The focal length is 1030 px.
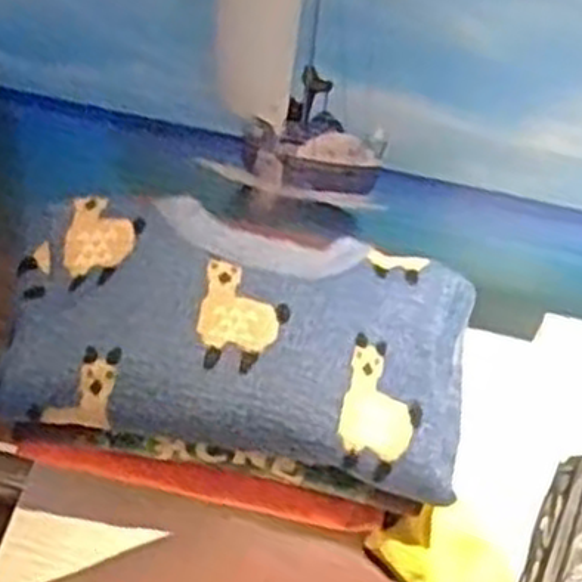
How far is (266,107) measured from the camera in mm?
856

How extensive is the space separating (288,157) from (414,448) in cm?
30.3

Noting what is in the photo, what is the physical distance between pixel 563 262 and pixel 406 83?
0.734 feet

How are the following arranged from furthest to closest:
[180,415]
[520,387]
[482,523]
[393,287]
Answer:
[520,387] > [482,523] > [393,287] > [180,415]

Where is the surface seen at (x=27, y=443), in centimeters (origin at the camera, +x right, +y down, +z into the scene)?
(-19.9, 11.5, 77.3)

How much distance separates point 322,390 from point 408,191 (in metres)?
0.259

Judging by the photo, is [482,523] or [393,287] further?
[482,523]

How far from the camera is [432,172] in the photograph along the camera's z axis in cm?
85.9

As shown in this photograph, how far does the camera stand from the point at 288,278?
75.7cm

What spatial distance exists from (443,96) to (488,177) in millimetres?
91

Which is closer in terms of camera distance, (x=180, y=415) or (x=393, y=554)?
(x=180, y=415)

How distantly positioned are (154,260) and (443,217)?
0.923ft

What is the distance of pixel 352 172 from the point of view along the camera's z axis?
2.945 feet

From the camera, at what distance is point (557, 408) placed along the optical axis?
4.339ft

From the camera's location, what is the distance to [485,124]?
2.660 feet

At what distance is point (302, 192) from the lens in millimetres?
928

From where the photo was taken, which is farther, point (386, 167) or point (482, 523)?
point (482, 523)

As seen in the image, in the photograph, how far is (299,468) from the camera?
29.41 inches

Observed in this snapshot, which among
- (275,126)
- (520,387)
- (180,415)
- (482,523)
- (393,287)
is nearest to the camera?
(180,415)

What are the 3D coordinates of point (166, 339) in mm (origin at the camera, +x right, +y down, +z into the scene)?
(-87, 34, 716)

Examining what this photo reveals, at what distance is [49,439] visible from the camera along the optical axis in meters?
0.756

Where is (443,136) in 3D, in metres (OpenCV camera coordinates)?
(0.123, -0.124, 0.832)

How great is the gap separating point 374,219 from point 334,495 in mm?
262
